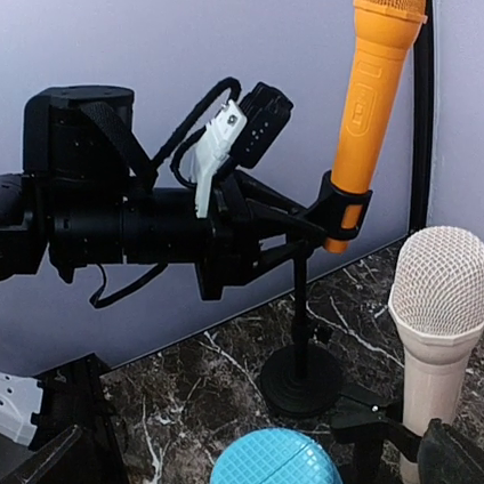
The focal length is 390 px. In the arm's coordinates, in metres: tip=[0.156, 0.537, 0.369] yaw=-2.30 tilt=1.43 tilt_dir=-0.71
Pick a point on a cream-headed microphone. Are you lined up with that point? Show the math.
Cream-headed microphone: pixel (442, 293)
Going straight down, the gripper lands at: (264, 471)
Error right in the image ≈ 0.072 m
Error up in the image ≈ 0.062 m
Image right, in the arm's axes = (cos(yaw), sin(yaw)) = (cos(-2.30), sin(-2.30)) = (-0.666, -0.746)
Image up, in the arm's axes = (-sin(yaw), cos(yaw)) = (0.746, -0.666)
Move = error right × image right + error up × image up = 0.072 × (-0.666, -0.746) + 0.062 × (0.746, -0.666) = (-0.002, -0.095) m
New position = tip + move = (0.156, 0.537) + (-0.002, -0.095) = (0.154, 0.442) m
Length of the move = √((-0.002)² + (-0.095)²) = 0.095 m
Lined up (within 0.02 m)? 0.095 ≥ 0.02, so no
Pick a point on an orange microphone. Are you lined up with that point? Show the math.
Orange microphone: pixel (388, 5)
Going straight down, the gripper lands at: (264, 471)
Error right in the image ≈ 0.086 m
Error up in the image ≈ 0.186 m
Image right, in the arm's axes = (cos(yaw), sin(yaw)) = (cos(-2.30), sin(-2.30)) = (-0.666, -0.746)
Image up, in the arm's axes = (-sin(yaw), cos(yaw)) = (0.746, -0.666)
Move = error right × image right + error up × image up = 0.086 × (-0.666, -0.746) + 0.186 × (0.746, -0.666) = (0.081, -0.188) m
New position = tip + move = (0.156, 0.537) + (0.081, -0.188) = (0.237, 0.349) m
Length of the move = √(0.081² + (-0.188)²) = 0.205 m
Lined up (within 0.02 m)? 0.205 ≥ 0.02, so no
